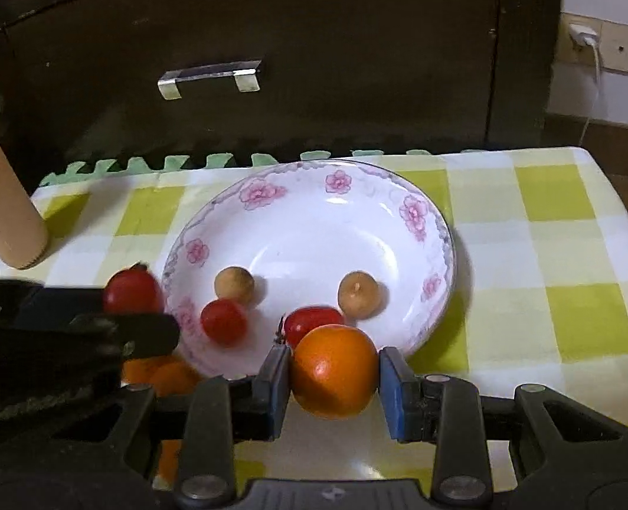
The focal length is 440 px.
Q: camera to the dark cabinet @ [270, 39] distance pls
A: Close to 31.4 centimetres.
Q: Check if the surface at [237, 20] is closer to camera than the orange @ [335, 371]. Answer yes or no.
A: No
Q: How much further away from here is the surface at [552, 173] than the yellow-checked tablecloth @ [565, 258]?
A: Depth difference is 4.6 centimetres.
